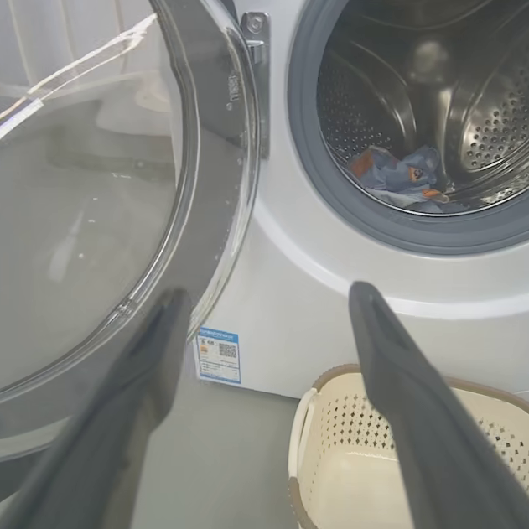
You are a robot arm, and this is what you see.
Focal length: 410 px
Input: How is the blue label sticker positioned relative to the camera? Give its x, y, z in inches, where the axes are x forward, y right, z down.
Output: [24.1, -3.8, 5.4]
